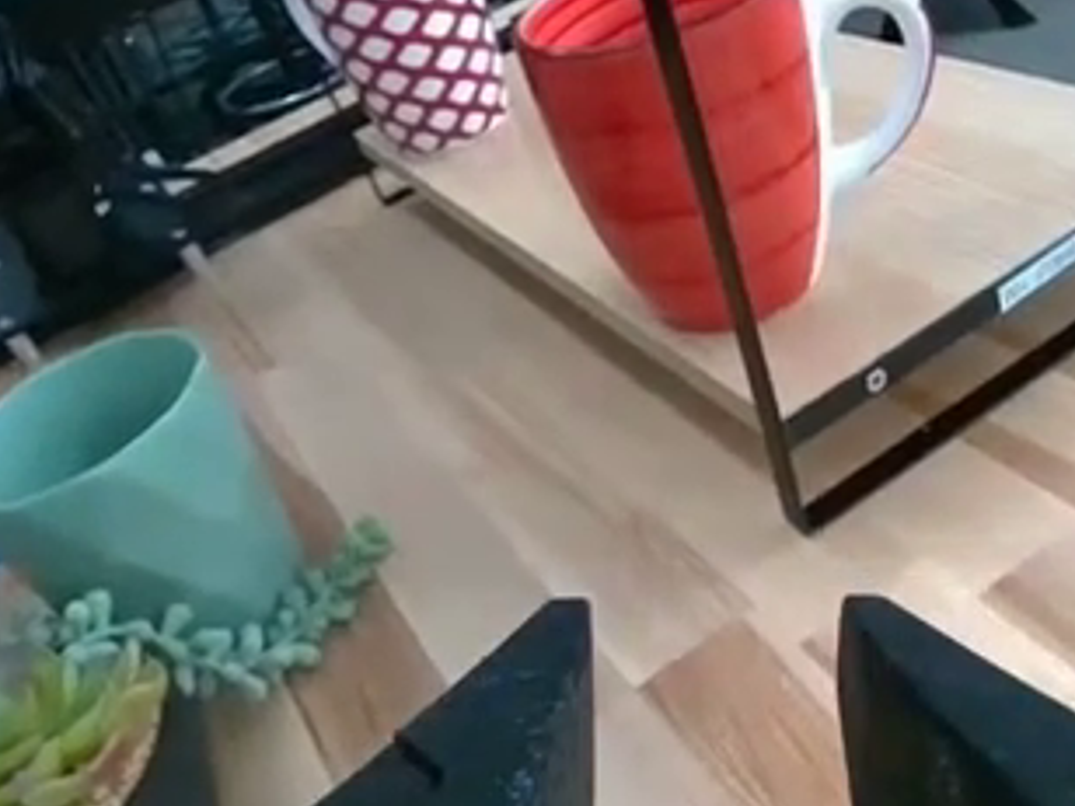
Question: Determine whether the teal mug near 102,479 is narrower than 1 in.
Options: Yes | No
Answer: No

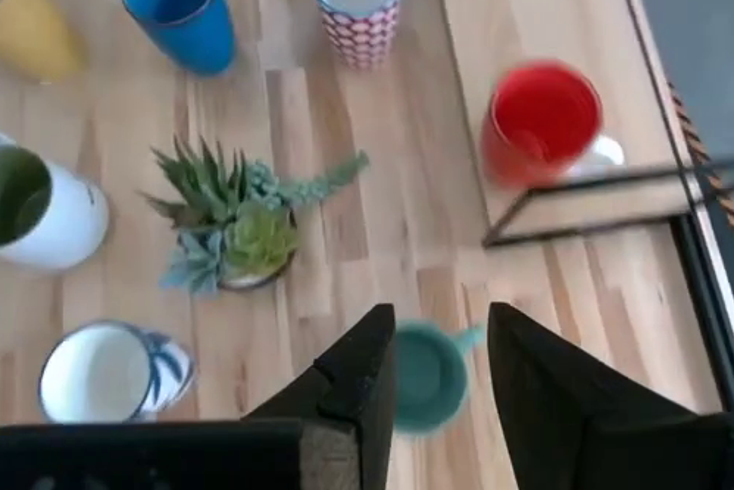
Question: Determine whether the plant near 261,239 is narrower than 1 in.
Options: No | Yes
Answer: No

